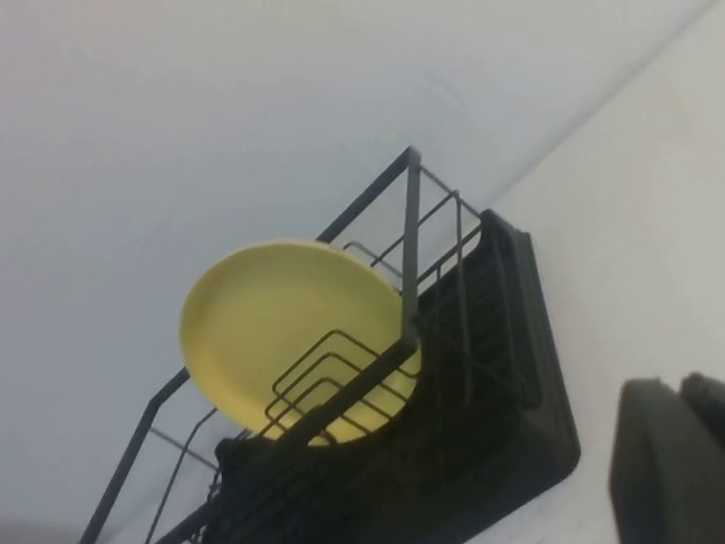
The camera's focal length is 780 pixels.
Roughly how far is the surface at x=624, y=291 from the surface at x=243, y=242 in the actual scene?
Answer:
~0.426 metres
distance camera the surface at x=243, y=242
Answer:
~0.828 metres
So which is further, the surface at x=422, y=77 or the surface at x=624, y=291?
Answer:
the surface at x=422, y=77
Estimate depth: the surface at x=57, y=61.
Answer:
~0.745 metres
